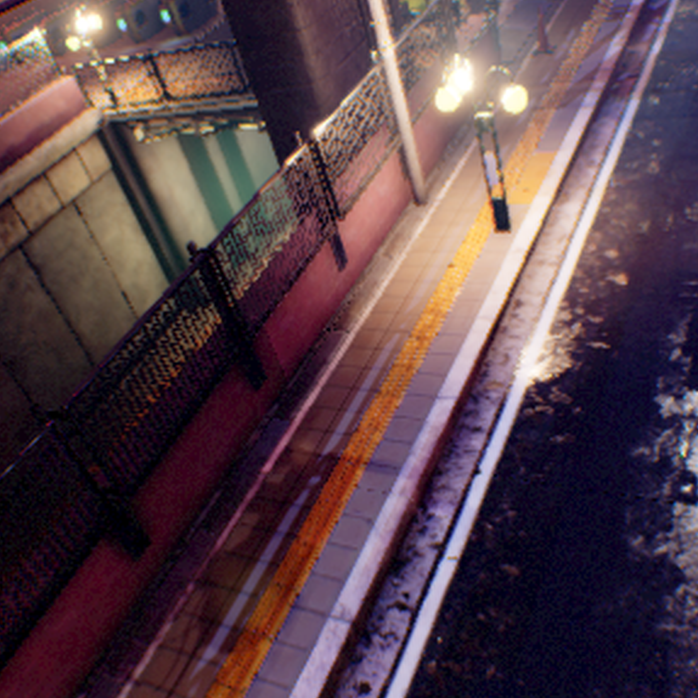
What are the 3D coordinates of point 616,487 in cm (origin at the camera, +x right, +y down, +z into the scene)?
(245, 128, 714)

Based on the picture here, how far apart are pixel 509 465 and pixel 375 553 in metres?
1.65

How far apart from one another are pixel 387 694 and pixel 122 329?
658 inches

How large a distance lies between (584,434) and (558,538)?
1293mm

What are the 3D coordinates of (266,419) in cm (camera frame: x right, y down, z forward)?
(-95, 82, 883)

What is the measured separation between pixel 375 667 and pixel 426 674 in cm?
43

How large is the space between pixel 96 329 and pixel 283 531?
14378 millimetres

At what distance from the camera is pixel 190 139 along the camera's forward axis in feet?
73.8

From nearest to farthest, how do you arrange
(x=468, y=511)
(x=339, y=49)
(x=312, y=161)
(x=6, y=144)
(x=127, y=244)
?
(x=468, y=511) → (x=312, y=161) → (x=339, y=49) → (x=6, y=144) → (x=127, y=244)

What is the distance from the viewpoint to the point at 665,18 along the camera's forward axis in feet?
50.5

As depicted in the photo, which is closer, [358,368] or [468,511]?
[468,511]

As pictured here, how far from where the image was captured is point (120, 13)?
23.7m

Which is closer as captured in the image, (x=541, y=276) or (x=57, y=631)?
(x=57, y=631)

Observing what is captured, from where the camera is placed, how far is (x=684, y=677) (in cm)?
567

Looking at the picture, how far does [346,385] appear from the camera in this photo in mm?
8991

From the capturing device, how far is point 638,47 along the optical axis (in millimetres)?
14631

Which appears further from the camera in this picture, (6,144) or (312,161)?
(6,144)

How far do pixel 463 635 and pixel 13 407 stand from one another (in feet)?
48.9

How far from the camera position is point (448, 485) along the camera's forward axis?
7675 mm

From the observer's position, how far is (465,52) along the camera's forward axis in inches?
512

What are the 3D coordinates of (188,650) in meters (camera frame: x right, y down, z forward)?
(-1.42, 2.66, 6.74)

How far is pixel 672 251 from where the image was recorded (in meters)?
9.63

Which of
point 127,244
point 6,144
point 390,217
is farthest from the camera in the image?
point 127,244
